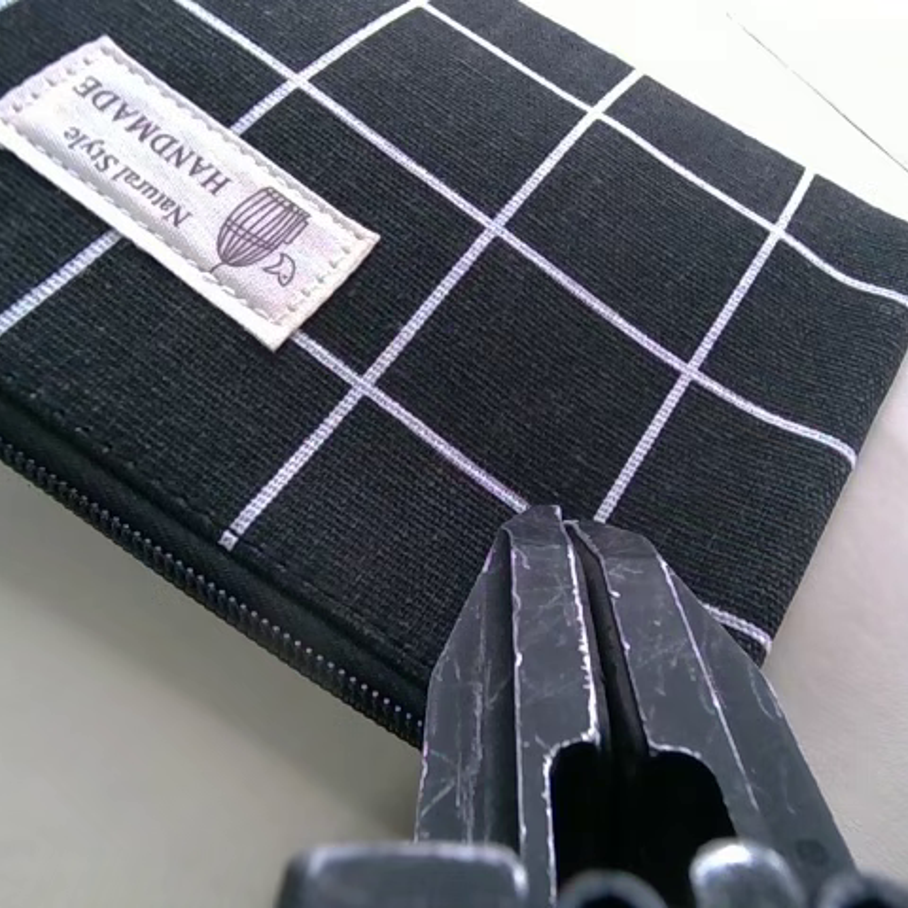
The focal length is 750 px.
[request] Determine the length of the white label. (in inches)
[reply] ~2.3 in.
